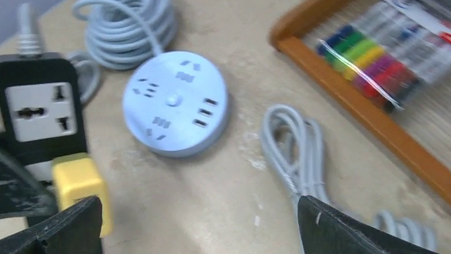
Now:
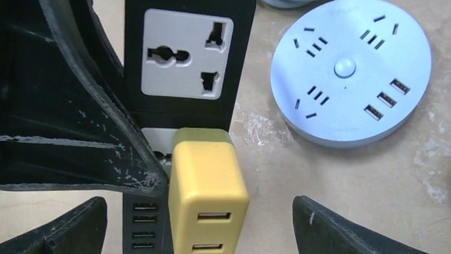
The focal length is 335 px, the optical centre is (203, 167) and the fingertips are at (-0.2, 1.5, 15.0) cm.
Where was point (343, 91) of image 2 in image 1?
[177, 115]
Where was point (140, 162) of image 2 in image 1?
[30, 189]
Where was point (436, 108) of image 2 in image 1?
[243, 111]
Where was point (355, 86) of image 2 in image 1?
[183, 109]
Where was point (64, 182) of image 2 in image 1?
out of view
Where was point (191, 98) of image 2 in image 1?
[56, 137]
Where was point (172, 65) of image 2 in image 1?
[35, 118]
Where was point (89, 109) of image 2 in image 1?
out of view
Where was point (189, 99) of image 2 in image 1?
[54, 138]
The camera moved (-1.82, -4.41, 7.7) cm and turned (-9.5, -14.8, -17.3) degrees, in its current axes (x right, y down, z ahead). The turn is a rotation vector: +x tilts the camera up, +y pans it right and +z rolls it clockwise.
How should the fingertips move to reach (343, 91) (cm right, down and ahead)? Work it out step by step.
Same point in image 1: (177, 115)
Lens distortion: small
With the camera's turn undone = (177, 115) rotated by (9.5, 14.8, 17.3) degrees = (291, 63)
Shift in x = 291 - 343 = -52 px
Pixels from centre = 291 - 203 = 88 px
Depth = (focal length · move right - pixels from centre · move ahead) / shift = (335 · (-1.82) - 88 · 7.7) / (-52) = (-609.7 - 677.6) / (-52) = -1287.3 / (-52) = 24.8 cm
Right of the camera = (x - centre x) · depth / focal length = (343 - 203) · 24.8 / 335 = 10.4 cm
Down from the camera = (y - centre y) · depth / focal length = (91 - 167) · 24.8 / 335 = -5.6 cm
Offset = (right, down, depth) - fingertips = (10.4, -5.6, 24.8) - (-0.2, 1.5, 15.0) = (10.6, -7.1, 9.8) cm
If I closed now, would that point be between the fingertips? no
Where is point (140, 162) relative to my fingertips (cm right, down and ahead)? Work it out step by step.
Same point in image 1: (30, 189)
Lens distortion: small
With the camera's turn undone = (30, 189) rotated by (9.5, 14.8, 17.3) degrees = (135, 98)
Shift in y = 98 - 162 = -64 px
Pixels from centre = 98 - 167 = -69 px
Depth = (focal length · move down - pixels from centre · move ahead) / shift = (335 · (-4.41) - (-69) · 7.7) / (-64) = (-1477.35 - (-531.3)) / (-64) = -946.05 / (-64) = 14.8 cm
Right of the camera = (x - centre x) · depth / focal length = (140 - 203) · 14.8 / 335 = -2.8 cm
Down from the camera = (y - centre y) · depth / focal length = (162 - 167) · 14.8 / 335 = -0.2 cm
Offset = (right, down, depth) - fingertips = (-2.8, -0.2, 14.8) - (-0.2, 1.5, 15.0) = (-2.6, -1.7, -0.2) cm
If I closed now, would that point be between the fingertips? maybe
